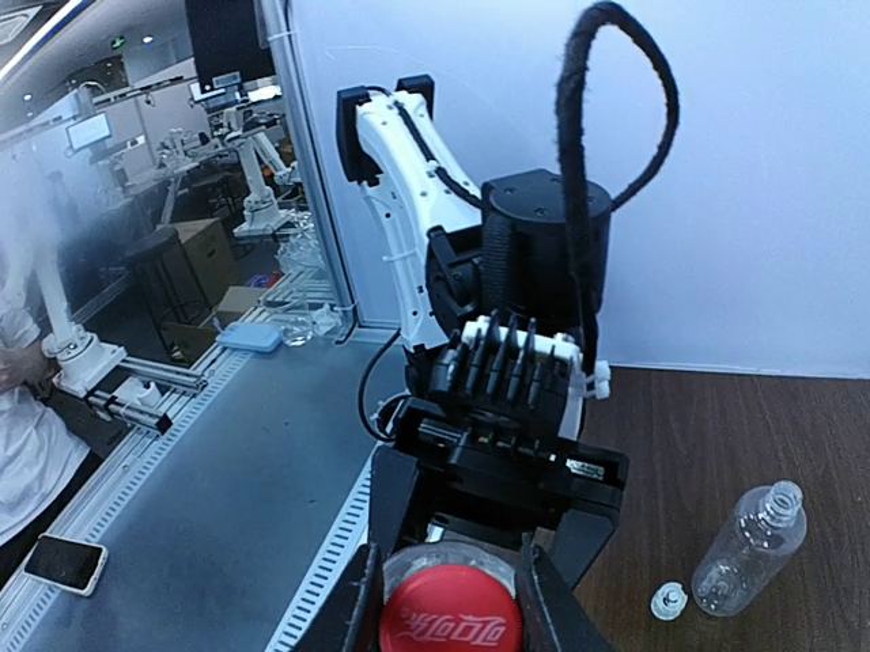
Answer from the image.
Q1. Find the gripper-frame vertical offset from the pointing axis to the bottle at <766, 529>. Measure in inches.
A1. down 6.4 inches

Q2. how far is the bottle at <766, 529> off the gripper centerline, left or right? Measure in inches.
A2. right 9.6 inches

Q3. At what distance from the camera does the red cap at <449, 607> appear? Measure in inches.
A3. 3.1 inches

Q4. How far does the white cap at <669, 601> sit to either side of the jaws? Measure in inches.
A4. right 8.3 inches

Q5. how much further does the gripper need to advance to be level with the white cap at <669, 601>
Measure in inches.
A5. 5.8 inches

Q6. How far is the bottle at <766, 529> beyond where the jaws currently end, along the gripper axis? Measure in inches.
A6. 4.7 inches

